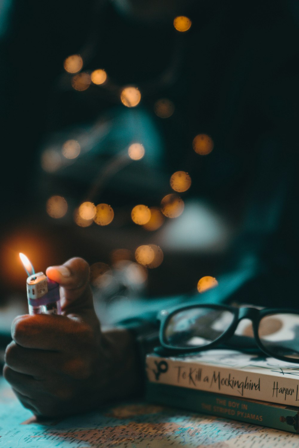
**Question:** the disposable lighter located at (41, 291), width
**Answer:** 2.3 cm

**Question:** Please, the length of the eyeglass lens located at (196, 326)?
**Answer:** 5.7 cm

**Question:** What's the camera's distance to the eyeglass lens located at (196, 326)?
**Answer:** 43.0 cm

